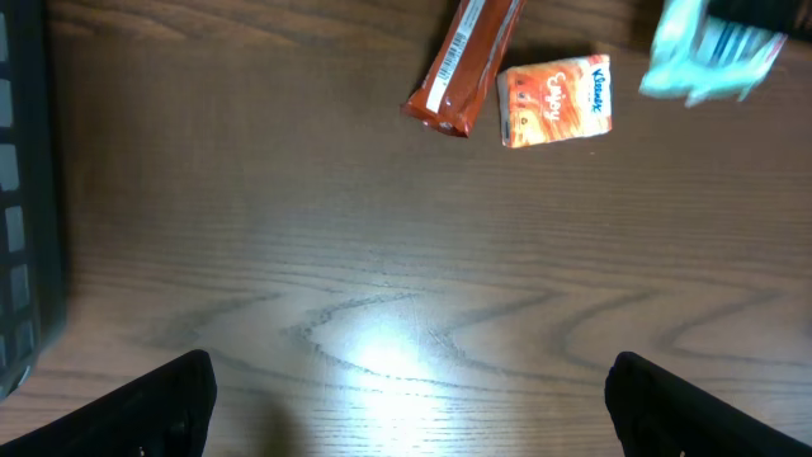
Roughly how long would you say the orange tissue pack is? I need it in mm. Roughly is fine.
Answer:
~76mm.
